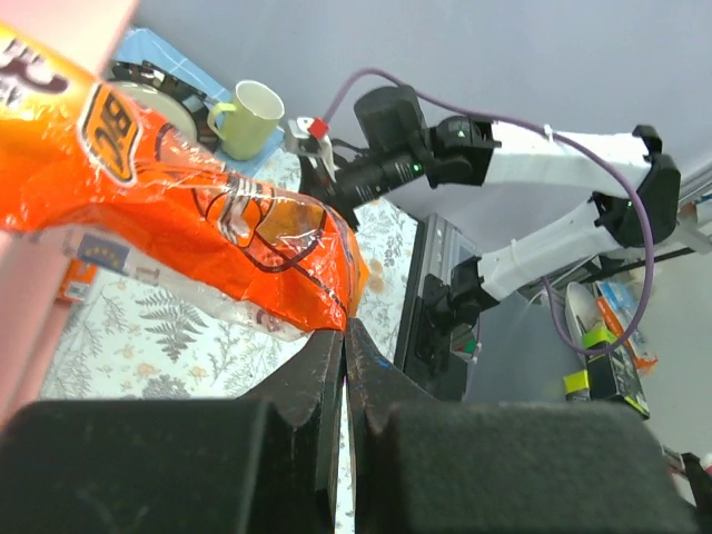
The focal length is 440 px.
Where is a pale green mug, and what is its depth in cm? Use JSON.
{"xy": [256, 110], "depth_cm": 71.3}
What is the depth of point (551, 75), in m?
0.729
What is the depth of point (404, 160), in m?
0.529
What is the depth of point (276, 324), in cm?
14.1
